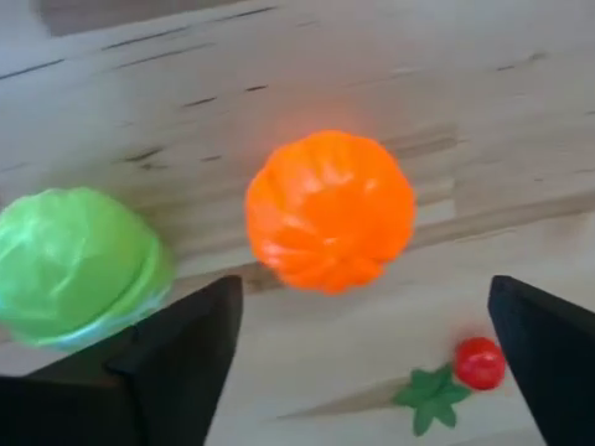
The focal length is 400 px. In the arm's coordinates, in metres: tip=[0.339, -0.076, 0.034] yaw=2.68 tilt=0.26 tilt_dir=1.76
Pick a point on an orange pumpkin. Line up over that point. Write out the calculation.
Orange pumpkin: at (330, 211)
Where the gripper would land: (367, 272)
Error right in the image ≈ -0.010 m
Error up in the image ≈ 0.021 m
Image right, in the arm's axes = (cos(yaw), sin(yaw)) = (cos(2.68), sin(2.68)) = (-0.895, 0.445)
Image up, in the arm's axes = (-sin(yaw), cos(yaw)) = (-0.445, -0.895)
Move = error right × image right + error up × image up = -0.010 × (-0.895, 0.445) + 0.021 × (-0.445, -0.895) = (0.000, -0.023) m
Goal = tip + move = (0.339, -0.076) + (0.000, -0.023) = (0.339, -0.099) m
Length of the move = √(0.000² + (-0.023)²) = 0.023 m
Lined up before moving (within 0.02 m)? 0.023 ≥ 0.02, so no
